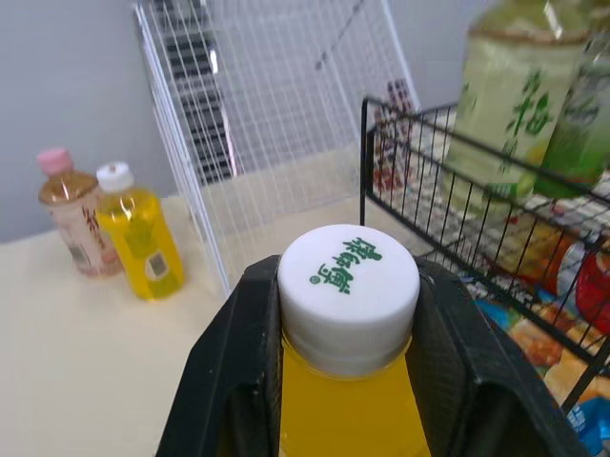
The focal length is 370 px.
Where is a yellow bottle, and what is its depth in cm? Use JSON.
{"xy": [130, 213], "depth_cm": 36.3}
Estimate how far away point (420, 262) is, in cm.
8.7
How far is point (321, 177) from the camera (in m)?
0.611
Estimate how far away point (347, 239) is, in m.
0.089
